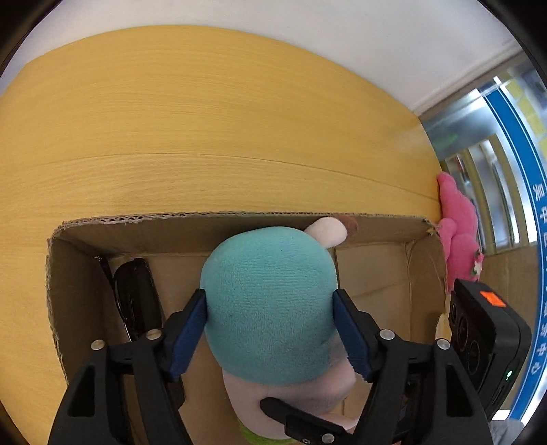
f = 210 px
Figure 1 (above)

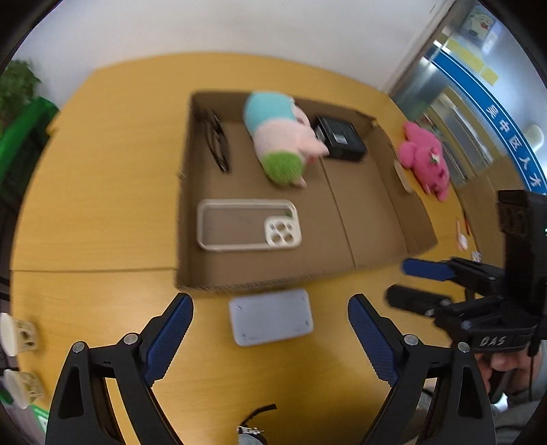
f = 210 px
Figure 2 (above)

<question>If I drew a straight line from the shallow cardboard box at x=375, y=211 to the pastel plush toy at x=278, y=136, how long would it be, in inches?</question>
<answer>About 9.6 in</answer>
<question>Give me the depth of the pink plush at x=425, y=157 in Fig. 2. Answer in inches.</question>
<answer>About 17.3 in</answer>
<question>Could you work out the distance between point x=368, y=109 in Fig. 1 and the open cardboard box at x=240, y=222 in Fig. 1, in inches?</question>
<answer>About 17.8 in</answer>
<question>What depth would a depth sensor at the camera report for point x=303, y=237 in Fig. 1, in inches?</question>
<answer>About 4.7 in</answer>
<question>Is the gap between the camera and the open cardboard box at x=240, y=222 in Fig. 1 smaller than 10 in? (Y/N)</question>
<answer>Y</answer>
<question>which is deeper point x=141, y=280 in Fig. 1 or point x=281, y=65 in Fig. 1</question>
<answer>Point x=281, y=65 in Fig. 1</answer>
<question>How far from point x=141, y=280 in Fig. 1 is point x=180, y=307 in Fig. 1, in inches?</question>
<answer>About 1.7 in</answer>
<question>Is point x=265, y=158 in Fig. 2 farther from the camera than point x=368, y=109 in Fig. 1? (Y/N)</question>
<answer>N</answer>
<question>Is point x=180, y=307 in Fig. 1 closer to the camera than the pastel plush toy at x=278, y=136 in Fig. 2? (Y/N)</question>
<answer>Y</answer>
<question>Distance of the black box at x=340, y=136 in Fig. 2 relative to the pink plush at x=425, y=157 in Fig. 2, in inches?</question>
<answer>About 11.5 in</answer>
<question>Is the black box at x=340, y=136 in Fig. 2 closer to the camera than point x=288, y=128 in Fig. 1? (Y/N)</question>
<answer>N</answer>
